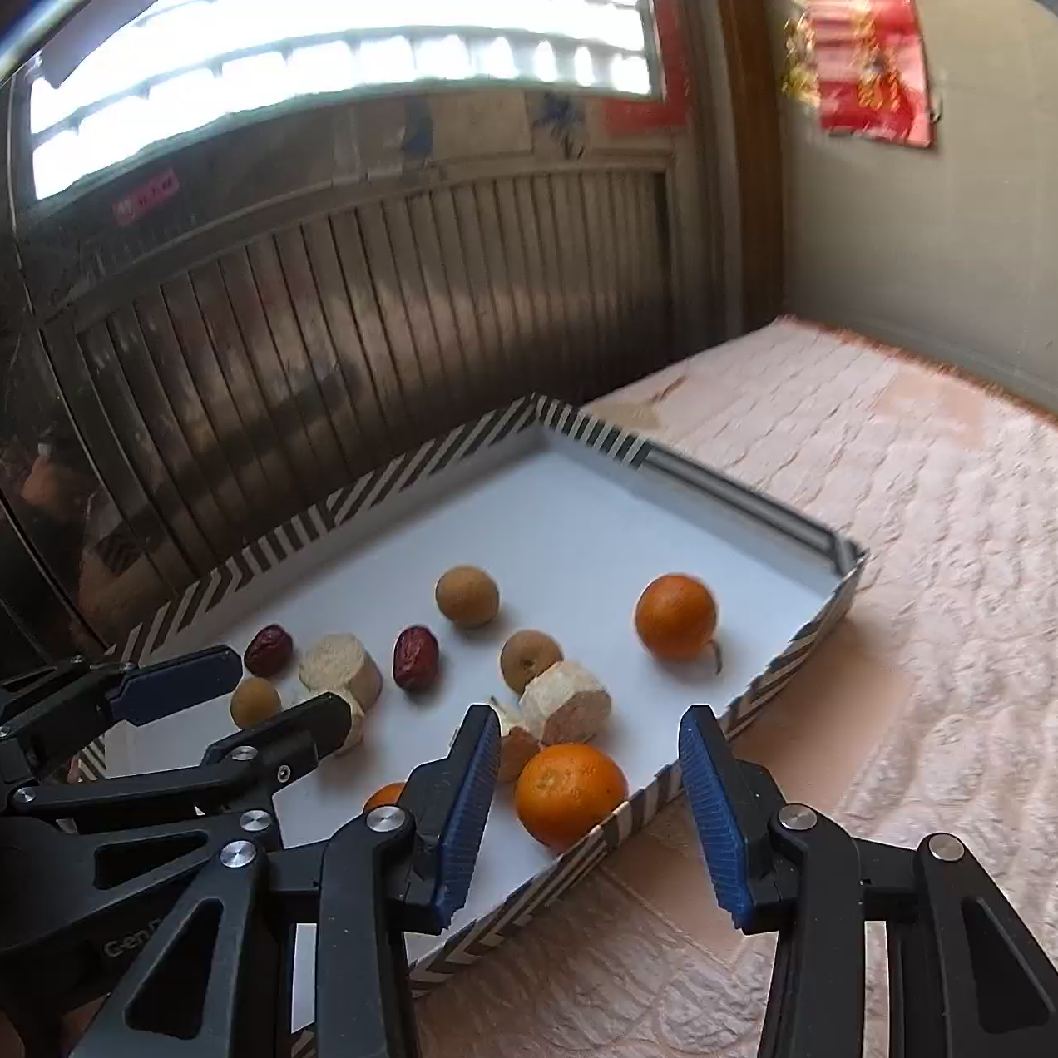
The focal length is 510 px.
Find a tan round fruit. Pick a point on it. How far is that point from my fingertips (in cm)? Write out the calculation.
Where the fingertips would meet: pixel (584, 731), depth ≈ 12.9 cm
Tan round fruit: pixel (528, 651), depth ≈ 18.2 cm
Ahead = object depth − fingertip depth = 18.2 − 12.9 = 5.3 cm
Right of the fingertips ≈ -1.9 cm
Down from the fingertips ≈ -1.5 cm
Total distance = √(ahead² + right² + down²) = √(5.3² + (-1.9)² + (-1.5)²) = 5.8 cm
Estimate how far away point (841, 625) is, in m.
0.202
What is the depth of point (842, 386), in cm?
37.7
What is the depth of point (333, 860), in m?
0.062
